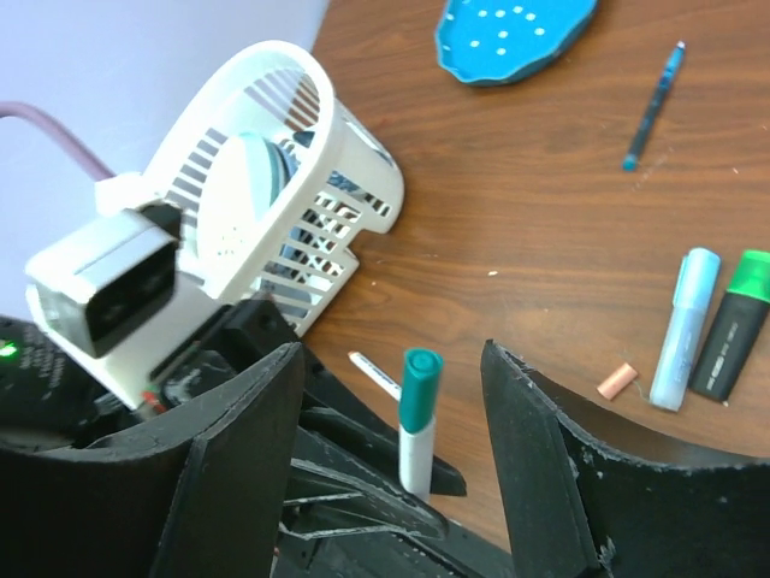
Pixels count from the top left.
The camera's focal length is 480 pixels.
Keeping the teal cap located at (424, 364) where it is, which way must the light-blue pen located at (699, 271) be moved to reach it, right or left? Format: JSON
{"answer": "left"}

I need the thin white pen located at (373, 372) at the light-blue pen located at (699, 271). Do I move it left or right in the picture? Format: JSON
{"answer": "right"}

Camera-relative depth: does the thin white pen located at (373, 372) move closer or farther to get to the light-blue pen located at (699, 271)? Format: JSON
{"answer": "closer"}

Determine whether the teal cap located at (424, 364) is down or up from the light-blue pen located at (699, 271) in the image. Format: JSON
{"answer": "down"}

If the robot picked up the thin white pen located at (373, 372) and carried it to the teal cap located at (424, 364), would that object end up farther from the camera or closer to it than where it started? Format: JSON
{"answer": "closer"}

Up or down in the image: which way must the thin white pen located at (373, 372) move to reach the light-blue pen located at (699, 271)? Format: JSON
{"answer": "up"}

